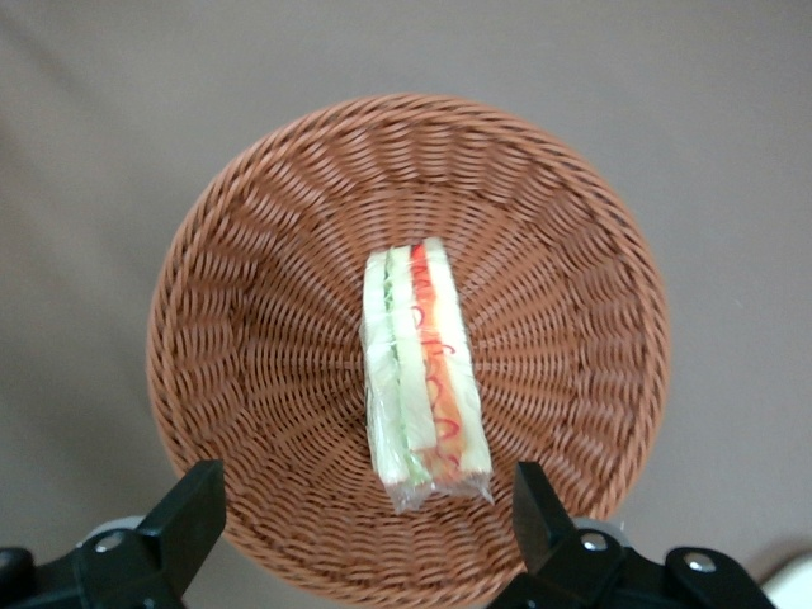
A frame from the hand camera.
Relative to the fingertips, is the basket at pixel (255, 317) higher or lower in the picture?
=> higher
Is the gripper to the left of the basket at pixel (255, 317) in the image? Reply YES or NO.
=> NO
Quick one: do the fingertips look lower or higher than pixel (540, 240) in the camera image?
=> lower
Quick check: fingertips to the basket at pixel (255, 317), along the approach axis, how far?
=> ~6.2 inches
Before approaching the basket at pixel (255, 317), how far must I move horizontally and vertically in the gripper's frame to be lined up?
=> 3.4 inches to the left; 0.9 inches up
